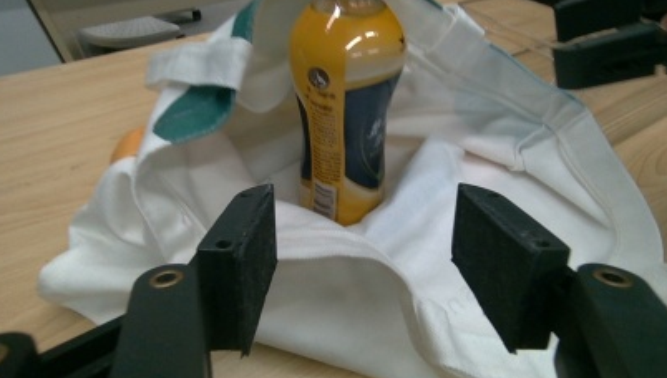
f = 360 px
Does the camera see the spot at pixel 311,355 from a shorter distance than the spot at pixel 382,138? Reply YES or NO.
YES.
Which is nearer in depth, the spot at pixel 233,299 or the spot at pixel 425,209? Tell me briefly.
It's the spot at pixel 233,299.
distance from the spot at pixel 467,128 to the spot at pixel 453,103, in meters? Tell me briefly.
About 0.025 meters apart.
